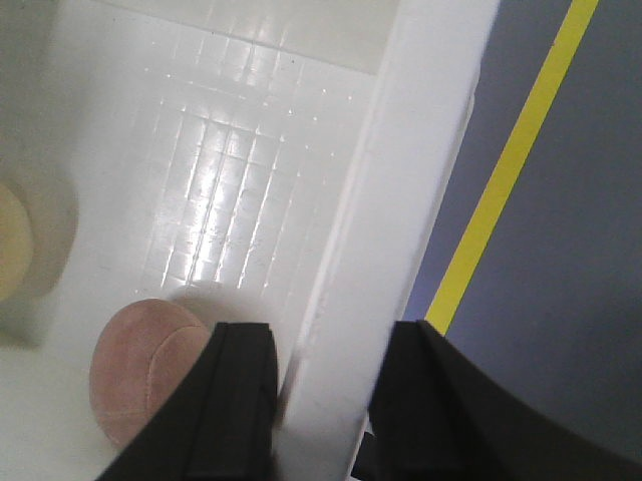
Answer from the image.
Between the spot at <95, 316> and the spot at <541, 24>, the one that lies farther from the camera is the spot at <541, 24>.
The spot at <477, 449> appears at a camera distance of 70 mm.
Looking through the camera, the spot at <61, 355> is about 349 mm away.
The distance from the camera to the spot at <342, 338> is 95 mm.
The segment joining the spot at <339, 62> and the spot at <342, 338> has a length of 239 mm.
